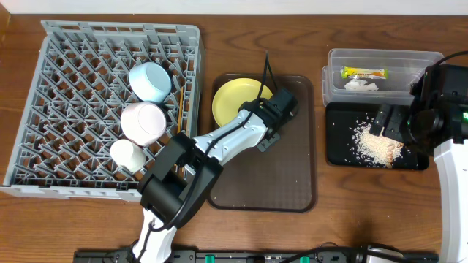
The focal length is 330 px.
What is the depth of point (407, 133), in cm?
60.5
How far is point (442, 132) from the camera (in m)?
0.467
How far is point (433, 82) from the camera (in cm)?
54.3
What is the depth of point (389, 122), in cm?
64.3
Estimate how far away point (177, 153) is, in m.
0.494
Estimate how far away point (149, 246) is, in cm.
60.7
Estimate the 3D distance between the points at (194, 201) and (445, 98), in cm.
41.5
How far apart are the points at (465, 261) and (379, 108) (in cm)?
34.0
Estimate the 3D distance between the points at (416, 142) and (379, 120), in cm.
8.7
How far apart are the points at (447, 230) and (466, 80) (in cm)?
23.6
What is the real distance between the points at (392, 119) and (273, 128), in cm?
22.9
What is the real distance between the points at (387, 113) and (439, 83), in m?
0.139
